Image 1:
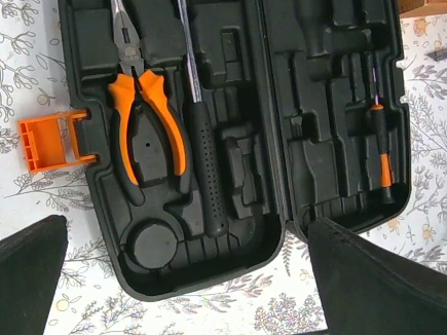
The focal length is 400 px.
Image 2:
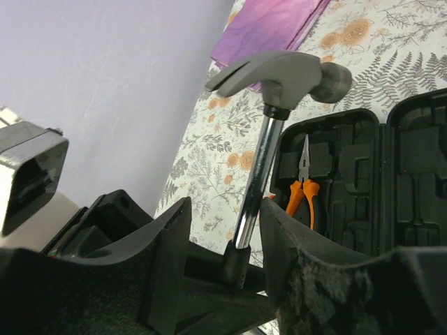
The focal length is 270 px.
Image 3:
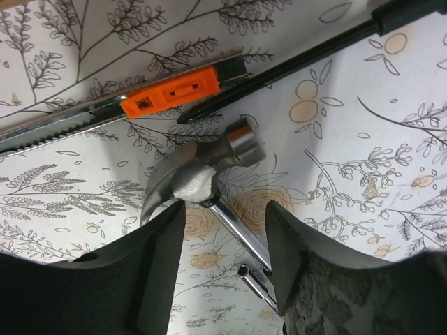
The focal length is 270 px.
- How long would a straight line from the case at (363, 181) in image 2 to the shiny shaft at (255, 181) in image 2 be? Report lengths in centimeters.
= 23.2
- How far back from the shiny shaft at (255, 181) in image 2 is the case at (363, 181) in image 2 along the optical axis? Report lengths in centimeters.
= 18.0
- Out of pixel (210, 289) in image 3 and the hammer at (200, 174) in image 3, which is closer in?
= hammer at (200, 174) in image 3
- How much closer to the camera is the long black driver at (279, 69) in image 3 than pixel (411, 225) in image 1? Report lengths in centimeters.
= 34.8
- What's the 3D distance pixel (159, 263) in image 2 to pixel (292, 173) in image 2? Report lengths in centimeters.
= 32.3
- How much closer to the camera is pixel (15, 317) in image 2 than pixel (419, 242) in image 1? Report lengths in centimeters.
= 42.4
